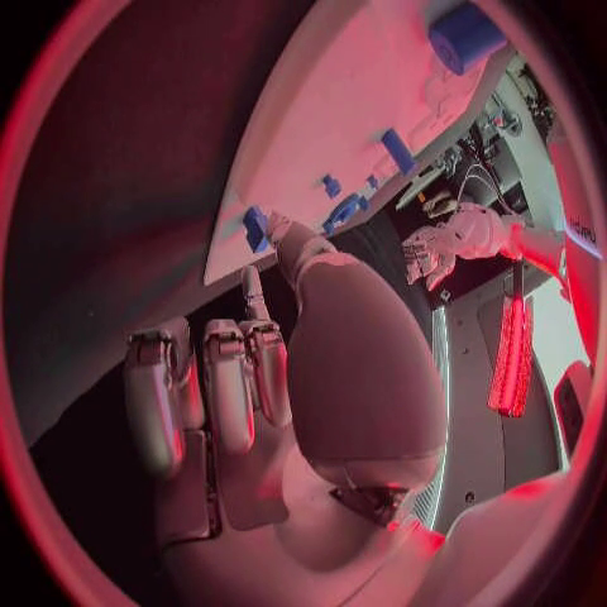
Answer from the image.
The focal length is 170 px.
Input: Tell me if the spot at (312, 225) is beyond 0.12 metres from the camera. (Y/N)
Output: Y
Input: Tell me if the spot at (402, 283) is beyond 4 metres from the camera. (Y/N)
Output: N
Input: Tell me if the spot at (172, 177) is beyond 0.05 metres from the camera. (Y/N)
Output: Y
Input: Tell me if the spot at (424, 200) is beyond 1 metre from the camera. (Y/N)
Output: Y
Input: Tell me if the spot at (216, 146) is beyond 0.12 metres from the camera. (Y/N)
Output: N
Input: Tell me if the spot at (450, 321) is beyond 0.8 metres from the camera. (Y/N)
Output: Y
